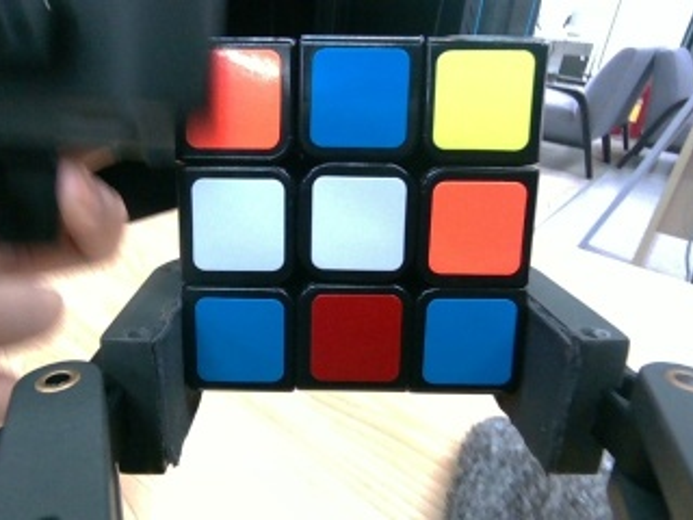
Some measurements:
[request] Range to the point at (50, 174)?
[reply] Approx. 12.4 centimeters.
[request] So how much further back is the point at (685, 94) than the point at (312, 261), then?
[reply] Approx. 308.6 centimeters.
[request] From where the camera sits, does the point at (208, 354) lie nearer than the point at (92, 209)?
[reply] Yes.
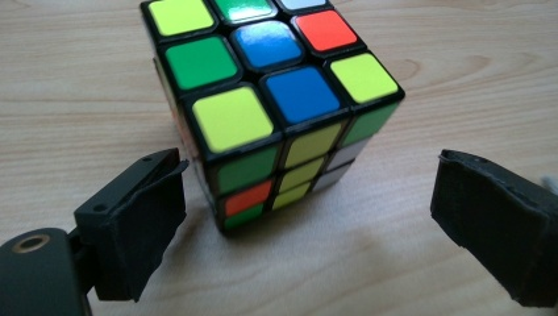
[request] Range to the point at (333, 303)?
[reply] Approx. 10.2 centimeters.
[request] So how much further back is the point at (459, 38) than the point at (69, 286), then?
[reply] Approx. 14.0 centimeters.
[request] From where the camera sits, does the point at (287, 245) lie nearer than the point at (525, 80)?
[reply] Yes.
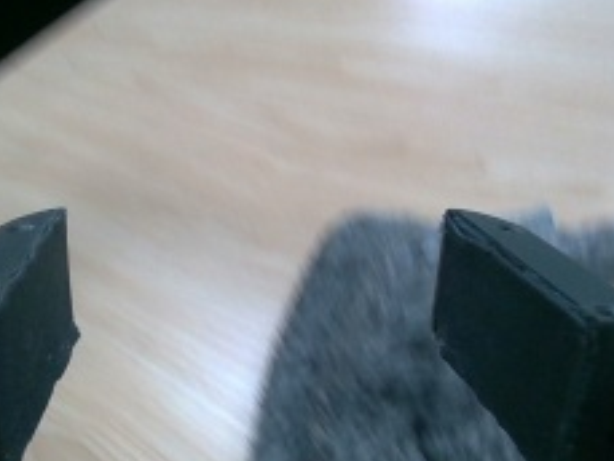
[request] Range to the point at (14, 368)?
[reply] Approx. 7.0 centimeters.
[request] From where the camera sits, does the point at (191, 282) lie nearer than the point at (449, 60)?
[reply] Yes.
